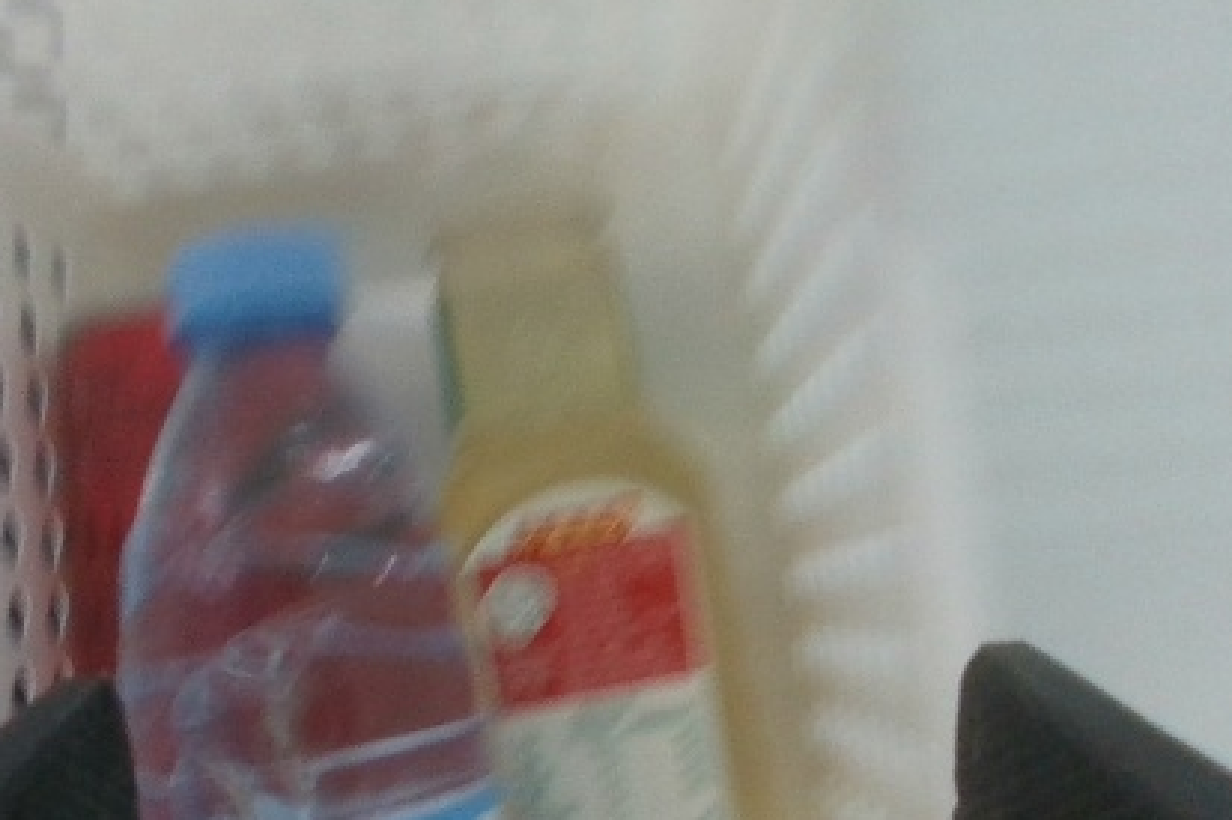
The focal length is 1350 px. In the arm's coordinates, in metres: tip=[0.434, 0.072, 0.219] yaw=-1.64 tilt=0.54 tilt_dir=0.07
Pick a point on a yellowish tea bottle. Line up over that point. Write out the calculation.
Yellowish tea bottle: at (586, 627)
Spot straight below the gripper: (601, 704)
Offset right in the image: about -0.002 m
Offset up in the image: about 0.015 m
Image right, in the arm's axes = (cos(yaw), sin(yaw)) = (cos(-1.64), sin(-1.64)) = (-0.069, -0.998)
Image up, in the arm's axes = (-sin(yaw), cos(yaw)) = (0.998, -0.069)
Move = offset right * image right + offset up * image up = -0.002 * (-0.069, -0.998) + 0.015 * (0.998, -0.069) = (0.015, 0.001) m
Goal = tip + move = (0.434, 0.072) + (0.015, 0.001) = (0.449, 0.073) m
Distance to move = sqrt(0.015^2 + 0.001^2) = 0.015 m
Already lined up (within 0.02 m)? 0.015 < 0.02, so yes
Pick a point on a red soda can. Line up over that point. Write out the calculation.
Red soda can: at (111, 436)
Spot straight below the gripper: (601, 704)
Offset right in the image: about -0.102 m
Offset up in the image: about 0.058 m
Image right, in the arm's axes = (cos(yaw), sin(yaw)) = (cos(-1.64), sin(-1.64)) = (-0.069, -0.998)
Image up, in the arm's axes = (-sin(yaw), cos(yaw)) = (0.998, -0.069)
Move = offset right * image right + offset up * image up = -0.102 * (-0.069, -0.998) + 0.058 * (0.998, -0.069) = (0.065, 0.098) m
Goal = tip + move = (0.434, 0.072) + (0.065, 0.098) = (0.499, 0.170) m
Distance to move = sqrt(0.065^2 + 0.098^2) = 0.118 m
Already lined up (within 0.02 m)? 0.118 >= 0.02, so no
